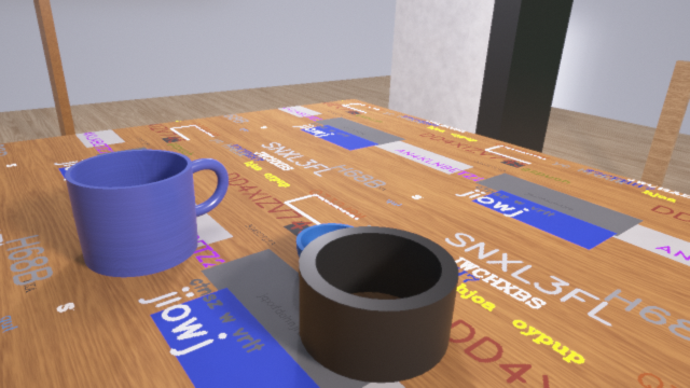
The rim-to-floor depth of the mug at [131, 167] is 0.067 m.
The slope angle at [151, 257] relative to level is 88°.
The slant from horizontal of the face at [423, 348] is 90°.
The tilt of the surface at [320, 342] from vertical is 0°.
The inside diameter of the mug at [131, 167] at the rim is 0.081 m.
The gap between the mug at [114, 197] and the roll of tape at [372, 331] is 0.112 m.
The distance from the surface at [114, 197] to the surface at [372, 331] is 0.198 m.
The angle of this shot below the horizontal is 23°.
